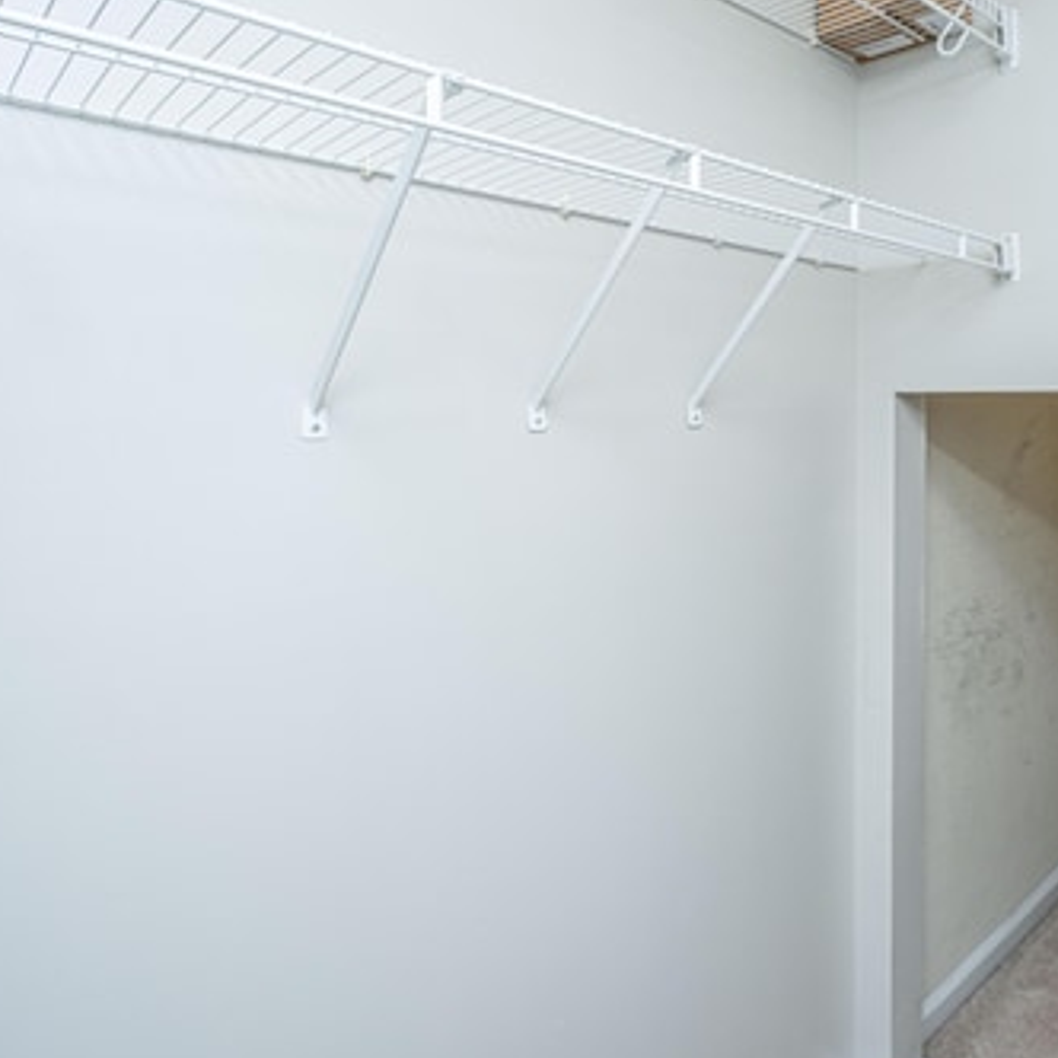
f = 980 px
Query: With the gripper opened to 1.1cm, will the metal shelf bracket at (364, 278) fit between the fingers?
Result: No
